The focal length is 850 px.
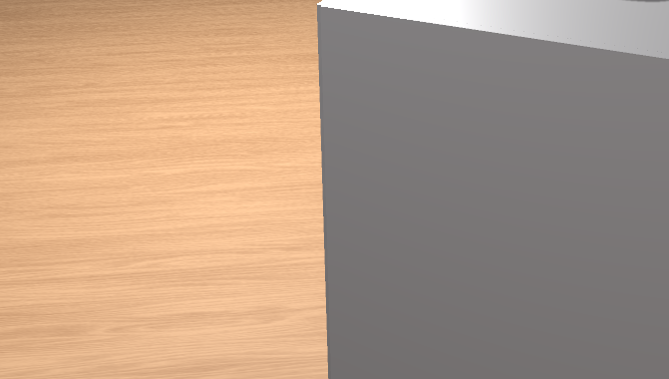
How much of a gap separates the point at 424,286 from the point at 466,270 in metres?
0.027

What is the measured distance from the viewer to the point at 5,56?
5.267 feet

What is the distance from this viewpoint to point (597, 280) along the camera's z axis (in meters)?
0.373

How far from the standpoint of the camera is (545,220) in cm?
37.2

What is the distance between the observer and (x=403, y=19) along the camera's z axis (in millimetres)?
360

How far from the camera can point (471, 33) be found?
0.348 metres

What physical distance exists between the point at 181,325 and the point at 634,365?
607mm

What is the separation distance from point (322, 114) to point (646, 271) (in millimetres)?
161

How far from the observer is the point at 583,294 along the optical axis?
0.380 metres

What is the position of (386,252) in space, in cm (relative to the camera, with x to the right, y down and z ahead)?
(2.6, 3.1, 42.4)

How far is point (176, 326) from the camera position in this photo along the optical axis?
0.908 m

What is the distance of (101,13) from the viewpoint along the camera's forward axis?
1.813 meters

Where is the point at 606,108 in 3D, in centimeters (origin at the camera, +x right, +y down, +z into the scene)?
(10.7, -3.2, 33.5)

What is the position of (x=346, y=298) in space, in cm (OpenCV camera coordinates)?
(0.6, 5.8, 45.2)

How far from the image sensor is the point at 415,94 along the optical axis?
0.374m
